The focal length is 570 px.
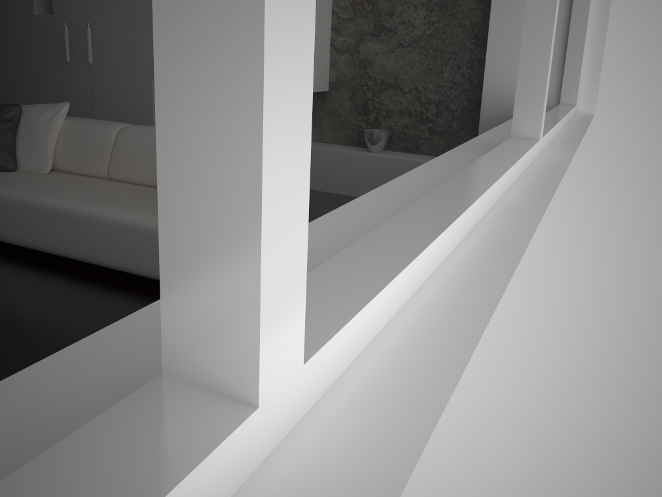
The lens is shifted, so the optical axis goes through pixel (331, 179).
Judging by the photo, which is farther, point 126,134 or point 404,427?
point 126,134

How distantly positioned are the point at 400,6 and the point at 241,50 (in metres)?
4.58

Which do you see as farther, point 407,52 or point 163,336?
point 407,52

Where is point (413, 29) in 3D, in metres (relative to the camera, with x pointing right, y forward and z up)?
(0.69, 4.75, 1.26)

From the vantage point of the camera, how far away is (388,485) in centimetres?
50

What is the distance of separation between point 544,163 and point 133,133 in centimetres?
256

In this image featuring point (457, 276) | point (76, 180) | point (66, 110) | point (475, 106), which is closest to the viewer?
point (457, 276)

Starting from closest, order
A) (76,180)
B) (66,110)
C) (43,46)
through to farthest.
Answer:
(76,180) → (66,110) → (43,46)

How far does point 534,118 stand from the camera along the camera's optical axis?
220 cm

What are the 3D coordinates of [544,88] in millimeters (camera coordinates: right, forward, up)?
(810, 2164, 346)

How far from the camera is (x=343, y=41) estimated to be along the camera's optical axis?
5050mm

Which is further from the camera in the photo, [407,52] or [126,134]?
[407,52]

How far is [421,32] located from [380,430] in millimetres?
4467

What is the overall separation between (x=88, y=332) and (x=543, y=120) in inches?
82.6

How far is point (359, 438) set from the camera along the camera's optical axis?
21.8 inches

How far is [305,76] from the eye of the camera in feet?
1.61

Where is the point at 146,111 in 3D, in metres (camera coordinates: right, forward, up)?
(-1.90, 5.87, 0.71)

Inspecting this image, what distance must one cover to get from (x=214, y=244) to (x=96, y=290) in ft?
8.82

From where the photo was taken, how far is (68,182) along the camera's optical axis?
11.5ft

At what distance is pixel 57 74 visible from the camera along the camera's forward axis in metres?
6.35

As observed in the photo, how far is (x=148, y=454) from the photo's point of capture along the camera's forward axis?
1.43 ft

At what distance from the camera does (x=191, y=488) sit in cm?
42

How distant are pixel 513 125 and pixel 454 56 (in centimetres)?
255
